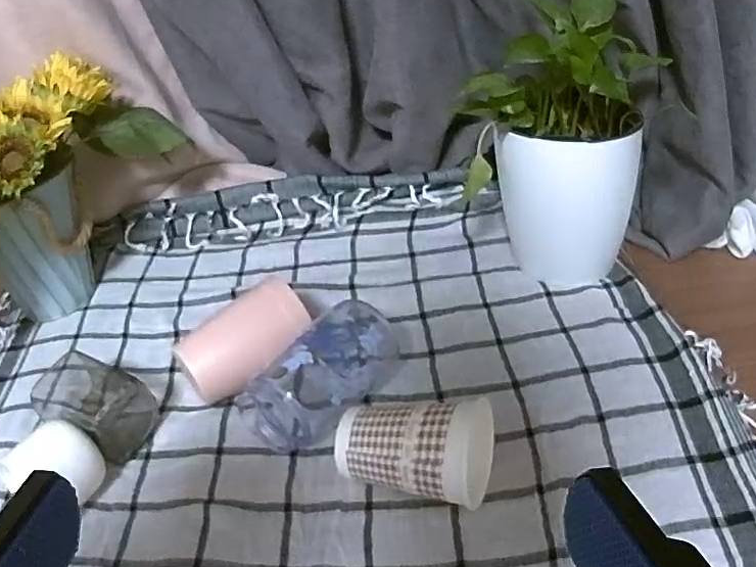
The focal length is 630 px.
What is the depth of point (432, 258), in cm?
64.0
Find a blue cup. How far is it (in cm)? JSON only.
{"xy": [318, 374], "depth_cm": 44.2}
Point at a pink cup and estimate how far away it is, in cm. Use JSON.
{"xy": [241, 350], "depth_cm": 49.6}
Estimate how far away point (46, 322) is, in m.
0.665
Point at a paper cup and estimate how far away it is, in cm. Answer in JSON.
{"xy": [415, 447], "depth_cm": 37.6}
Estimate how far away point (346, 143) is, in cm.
70.1
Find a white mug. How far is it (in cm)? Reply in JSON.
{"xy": [62, 456], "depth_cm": 42.0}
